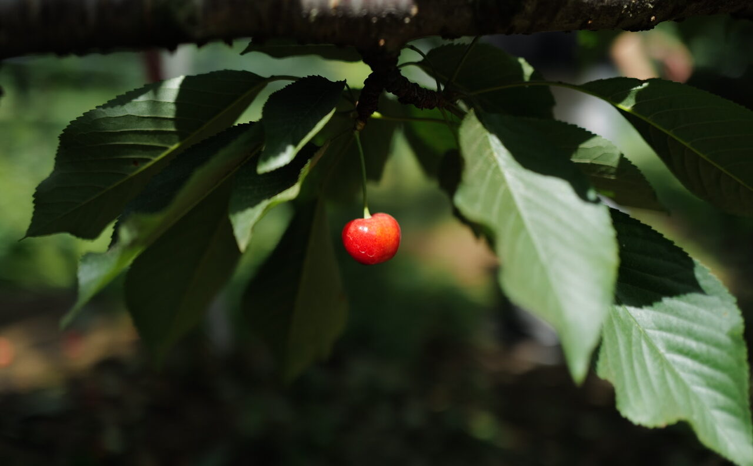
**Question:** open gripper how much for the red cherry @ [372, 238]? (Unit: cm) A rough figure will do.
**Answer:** 2

